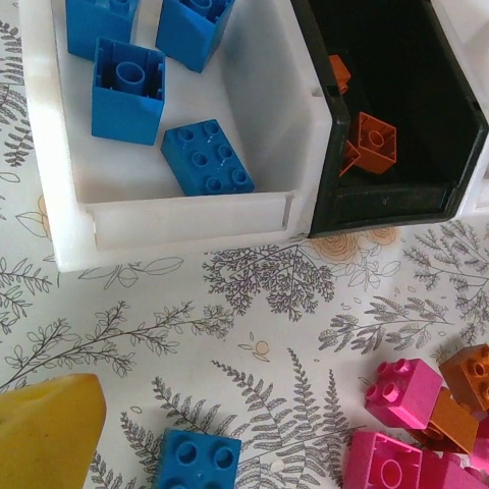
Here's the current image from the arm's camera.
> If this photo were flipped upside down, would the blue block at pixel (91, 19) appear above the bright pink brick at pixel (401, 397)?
No.
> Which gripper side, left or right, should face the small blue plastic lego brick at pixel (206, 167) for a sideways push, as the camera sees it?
Left.
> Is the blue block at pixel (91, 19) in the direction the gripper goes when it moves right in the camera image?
No.
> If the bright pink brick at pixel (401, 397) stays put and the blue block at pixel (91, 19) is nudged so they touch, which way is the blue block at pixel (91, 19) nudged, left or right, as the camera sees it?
Right.
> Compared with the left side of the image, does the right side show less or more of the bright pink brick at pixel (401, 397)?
More.
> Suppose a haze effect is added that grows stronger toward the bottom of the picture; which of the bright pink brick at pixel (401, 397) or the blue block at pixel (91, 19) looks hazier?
The bright pink brick.
